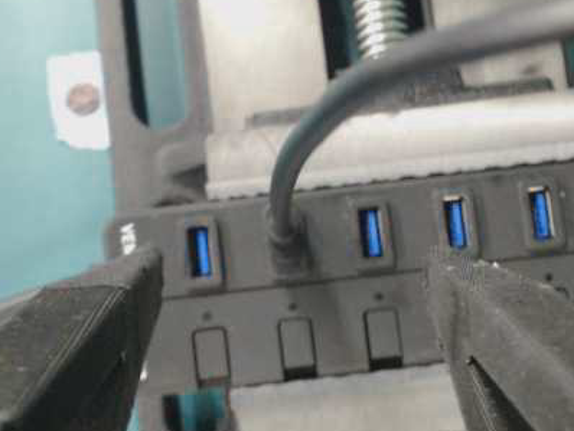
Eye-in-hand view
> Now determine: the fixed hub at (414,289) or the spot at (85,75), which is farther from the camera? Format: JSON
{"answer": "spot at (85,75)"}
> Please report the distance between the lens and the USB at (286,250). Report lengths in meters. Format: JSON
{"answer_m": 0.206}
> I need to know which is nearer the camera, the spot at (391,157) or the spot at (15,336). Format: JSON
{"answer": "spot at (15,336)"}
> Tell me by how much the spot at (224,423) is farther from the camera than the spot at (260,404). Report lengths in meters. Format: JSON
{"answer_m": 0.046}
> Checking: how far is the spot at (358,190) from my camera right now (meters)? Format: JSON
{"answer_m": 0.228}
